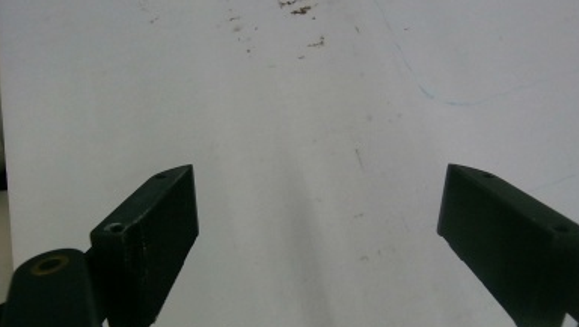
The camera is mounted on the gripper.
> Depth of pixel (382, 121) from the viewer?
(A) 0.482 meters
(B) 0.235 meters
B
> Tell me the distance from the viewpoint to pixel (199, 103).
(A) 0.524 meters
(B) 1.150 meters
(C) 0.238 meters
C
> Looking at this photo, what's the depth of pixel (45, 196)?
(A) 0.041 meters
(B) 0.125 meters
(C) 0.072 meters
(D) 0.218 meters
D
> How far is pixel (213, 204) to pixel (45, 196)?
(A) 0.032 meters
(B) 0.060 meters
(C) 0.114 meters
C
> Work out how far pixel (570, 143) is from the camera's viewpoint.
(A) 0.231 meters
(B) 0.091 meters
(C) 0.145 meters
A
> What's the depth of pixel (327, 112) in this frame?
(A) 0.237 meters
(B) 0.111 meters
A
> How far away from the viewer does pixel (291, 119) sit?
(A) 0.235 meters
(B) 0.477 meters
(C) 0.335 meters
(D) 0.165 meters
A
